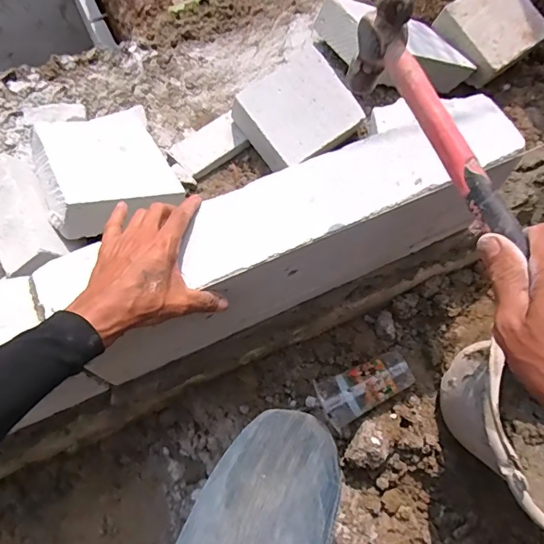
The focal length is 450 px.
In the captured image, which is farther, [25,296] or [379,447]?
[379,447]

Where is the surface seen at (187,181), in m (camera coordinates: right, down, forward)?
(-0.145, -0.155, 0.775)

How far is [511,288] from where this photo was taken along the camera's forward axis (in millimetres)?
281

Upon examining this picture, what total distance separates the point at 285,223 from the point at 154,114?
1.682 ft

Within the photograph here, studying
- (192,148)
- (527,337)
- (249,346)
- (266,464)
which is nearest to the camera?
(527,337)

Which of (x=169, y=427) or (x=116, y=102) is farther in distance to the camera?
(x=116, y=102)

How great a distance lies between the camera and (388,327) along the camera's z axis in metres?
0.753

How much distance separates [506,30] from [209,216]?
868 millimetres

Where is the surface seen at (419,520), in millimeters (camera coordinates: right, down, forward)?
(236, 398, 721)

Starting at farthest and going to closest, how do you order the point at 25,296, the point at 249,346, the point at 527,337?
the point at 249,346 → the point at 25,296 → the point at 527,337

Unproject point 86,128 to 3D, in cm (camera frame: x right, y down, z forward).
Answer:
(-30.3, -23.4, 73.4)

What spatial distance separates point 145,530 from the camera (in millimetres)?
689

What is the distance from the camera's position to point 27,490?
0.686 meters

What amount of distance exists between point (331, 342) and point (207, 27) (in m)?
0.809

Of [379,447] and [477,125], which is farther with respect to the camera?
[379,447]

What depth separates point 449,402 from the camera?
69.6cm

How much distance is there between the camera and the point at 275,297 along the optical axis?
577mm

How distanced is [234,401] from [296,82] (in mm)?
558

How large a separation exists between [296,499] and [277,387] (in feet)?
0.847

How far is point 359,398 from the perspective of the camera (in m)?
0.706

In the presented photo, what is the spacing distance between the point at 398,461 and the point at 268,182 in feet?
1.633

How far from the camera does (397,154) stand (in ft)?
1.708

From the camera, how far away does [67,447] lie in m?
0.693
